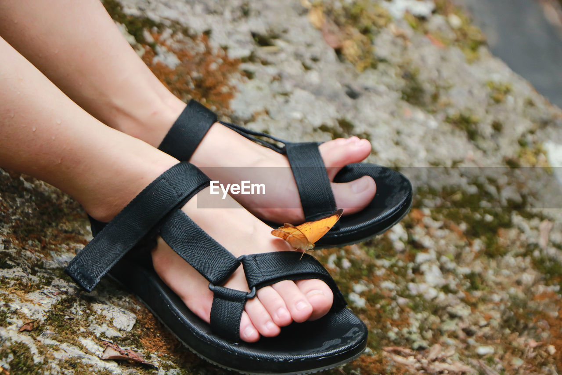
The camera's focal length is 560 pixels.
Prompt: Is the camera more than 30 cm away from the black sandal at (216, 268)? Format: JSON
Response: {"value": true}

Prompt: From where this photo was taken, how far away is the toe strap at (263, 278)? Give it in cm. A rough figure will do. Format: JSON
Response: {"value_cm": 42}

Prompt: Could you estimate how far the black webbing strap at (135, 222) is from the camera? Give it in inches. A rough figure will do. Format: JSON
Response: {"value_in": 17}

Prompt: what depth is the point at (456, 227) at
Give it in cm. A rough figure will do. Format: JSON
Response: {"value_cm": 60}

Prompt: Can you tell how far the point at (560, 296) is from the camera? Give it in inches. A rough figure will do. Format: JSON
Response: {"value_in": 22}

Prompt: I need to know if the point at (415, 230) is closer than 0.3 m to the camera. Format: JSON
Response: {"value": false}

